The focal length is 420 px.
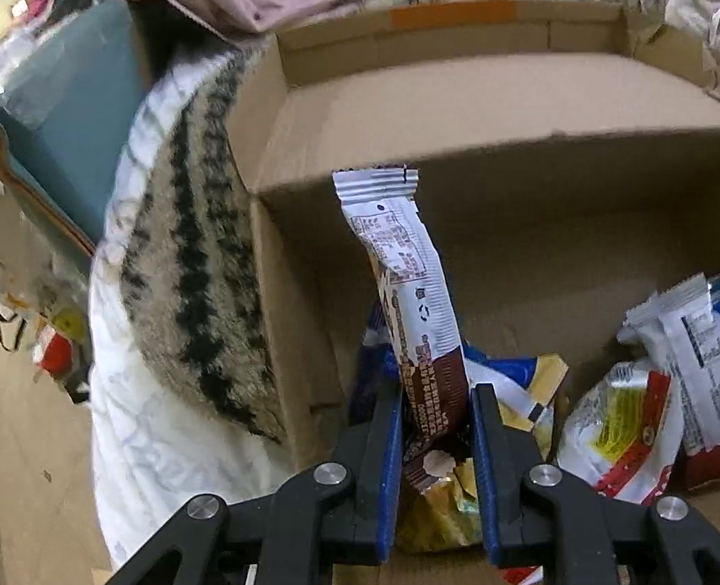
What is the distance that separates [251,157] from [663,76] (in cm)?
27.0

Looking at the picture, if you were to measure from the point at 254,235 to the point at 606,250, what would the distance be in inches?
8.41

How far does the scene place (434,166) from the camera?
157 millimetres

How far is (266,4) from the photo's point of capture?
850 millimetres

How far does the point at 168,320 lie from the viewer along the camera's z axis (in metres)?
0.230

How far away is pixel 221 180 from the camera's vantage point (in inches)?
9.31

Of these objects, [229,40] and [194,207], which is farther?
[229,40]

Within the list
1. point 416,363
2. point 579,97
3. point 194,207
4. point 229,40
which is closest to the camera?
point 416,363

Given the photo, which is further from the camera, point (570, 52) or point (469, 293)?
point (570, 52)

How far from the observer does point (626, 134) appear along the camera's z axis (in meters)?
0.144

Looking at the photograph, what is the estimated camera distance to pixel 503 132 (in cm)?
15.4

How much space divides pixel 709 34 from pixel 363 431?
0.600 meters

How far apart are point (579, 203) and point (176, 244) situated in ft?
0.820

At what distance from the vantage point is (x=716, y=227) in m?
0.207

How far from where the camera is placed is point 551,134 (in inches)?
5.79

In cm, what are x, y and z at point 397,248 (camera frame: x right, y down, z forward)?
(1.0, -1.2, 10.9)

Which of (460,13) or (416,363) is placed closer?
(416,363)

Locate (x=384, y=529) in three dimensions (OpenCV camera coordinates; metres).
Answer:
(0.003, 0.044, 0.069)

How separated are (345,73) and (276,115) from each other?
8.3 centimetres

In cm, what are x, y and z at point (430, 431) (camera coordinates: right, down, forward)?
(1.8, 3.7, 10.6)

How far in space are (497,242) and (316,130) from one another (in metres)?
0.127

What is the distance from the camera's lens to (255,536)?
68mm

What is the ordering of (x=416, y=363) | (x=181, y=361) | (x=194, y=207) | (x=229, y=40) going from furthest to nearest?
1. (x=229, y=40)
2. (x=194, y=207)
3. (x=181, y=361)
4. (x=416, y=363)
